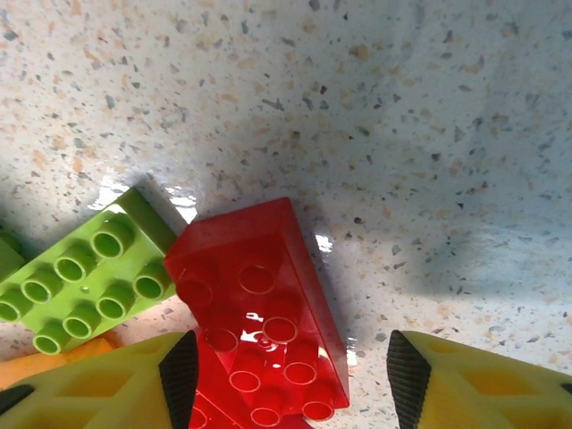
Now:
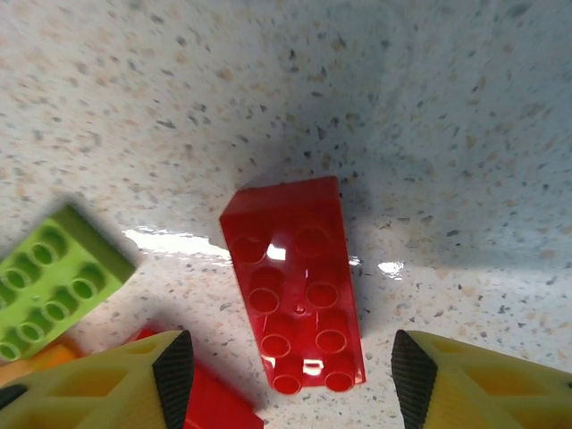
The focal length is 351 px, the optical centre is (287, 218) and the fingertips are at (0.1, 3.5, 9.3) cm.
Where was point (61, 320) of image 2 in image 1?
[116, 318]
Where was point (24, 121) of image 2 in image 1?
[96, 83]
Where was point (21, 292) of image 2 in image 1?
[72, 283]
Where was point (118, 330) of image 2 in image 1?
[168, 327]
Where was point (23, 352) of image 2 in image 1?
[63, 346]
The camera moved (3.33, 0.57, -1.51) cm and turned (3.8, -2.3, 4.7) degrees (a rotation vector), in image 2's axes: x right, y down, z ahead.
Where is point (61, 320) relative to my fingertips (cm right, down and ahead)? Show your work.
Match in image 1: (116, 318)
Lens distortion: small
With the camera's turn undone = (116, 318) rotated by (-3.8, 2.3, -4.7) degrees = (139, 355)
Shift in x = 139 - 61 = 78 px
Pixels from centre = 139 - 287 = -148 px
Depth = (focal length × move right - pixels from centre × move ahead) / shift = (351 × 3.33 - (-148) × (-1.51)) / 78 = (1168.83 - 223.48) / 78 = 945.35 / 78 = 12.1 cm
Right of the camera = (x - centre x) × depth / focal length = (61 - 287) × 12.1 / 351 = -7.8 cm
Down from the camera = (y - centre y) × depth / focal length = (320 - 218) × 12.1 / 351 = 3.5 cm
Offset = (right, down, depth) - fingertips = (-7.8, 3.5, 12.1) - (0.1, 3.5, 9.3) = (-7.9, 0.0, 2.8) cm
If I closed now, would that point be between the fingertips? no
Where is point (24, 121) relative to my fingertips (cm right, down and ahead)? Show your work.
Match in image 1: (96, 83)
Lens distortion: small
With the camera's turn undone = (96, 83) rotated by (-3.8, 2.3, -4.7) degrees = (109, 126)
Shift in x = 109 - 24 = 85 px
Pixels from centre = 109 - 287 = -178 px
Depth = (focal length × move right - pixels from centre × move ahead) / shift = (351 × 3.33 - (-178) × (-1.51)) / 85 = (1168.83 - 268.78) / 85 = 900.05 / 85 = 10.6 cm
Right of the camera = (x - centre x) × depth / focal length = (24 - 287) × 10.6 / 351 = -7.9 cm
Down from the camera = (y - centre y) × depth / focal length = (121 - 218) × 10.6 / 351 = -2.9 cm
Offset = (right, down, depth) - fingertips = (-7.9, -2.9, 10.6) - (0.1, 3.5, 9.3) = (-8.0, -6.4, 1.3) cm
If I closed now, would that point be between the fingertips? no
